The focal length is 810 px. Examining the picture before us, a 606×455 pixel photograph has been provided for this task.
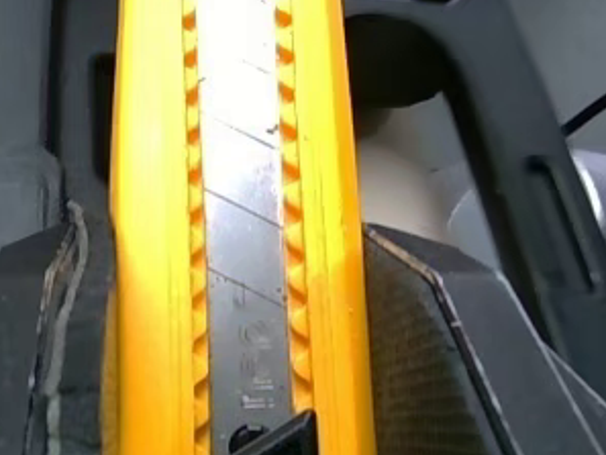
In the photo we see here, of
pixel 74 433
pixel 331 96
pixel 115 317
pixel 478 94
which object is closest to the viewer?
pixel 74 433

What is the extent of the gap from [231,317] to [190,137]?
23mm

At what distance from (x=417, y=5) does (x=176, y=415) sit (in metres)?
0.10

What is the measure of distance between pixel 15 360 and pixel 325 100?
5.5cm

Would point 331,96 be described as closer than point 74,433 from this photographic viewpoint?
No

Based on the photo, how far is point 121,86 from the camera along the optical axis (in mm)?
101

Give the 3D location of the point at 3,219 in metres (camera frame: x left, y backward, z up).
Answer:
(0.045, -0.117, 0.001)

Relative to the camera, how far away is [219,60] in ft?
0.34

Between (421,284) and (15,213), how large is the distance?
6.8cm

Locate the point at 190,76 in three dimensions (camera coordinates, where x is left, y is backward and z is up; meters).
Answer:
(0.014, -0.102, 0.019)

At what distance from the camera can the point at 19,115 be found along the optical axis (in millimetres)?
130

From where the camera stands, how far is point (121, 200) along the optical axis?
93 millimetres

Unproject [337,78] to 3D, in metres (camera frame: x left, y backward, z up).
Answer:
(-0.004, -0.106, 0.019)

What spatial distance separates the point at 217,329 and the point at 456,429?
0.103ft

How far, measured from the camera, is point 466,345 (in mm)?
70

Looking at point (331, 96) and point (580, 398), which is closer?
point (580, 398)

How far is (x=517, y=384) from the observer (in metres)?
0.07

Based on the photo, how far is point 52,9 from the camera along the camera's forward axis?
14.5 centimetres

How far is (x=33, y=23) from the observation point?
143 millimetres

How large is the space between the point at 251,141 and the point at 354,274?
0.069 feet

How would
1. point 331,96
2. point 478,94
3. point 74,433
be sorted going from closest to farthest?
point 74,433 < point 331,96 < point 478,94

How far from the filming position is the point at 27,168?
0.12 metres

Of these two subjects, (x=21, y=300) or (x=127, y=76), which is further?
(x=127, y=76)
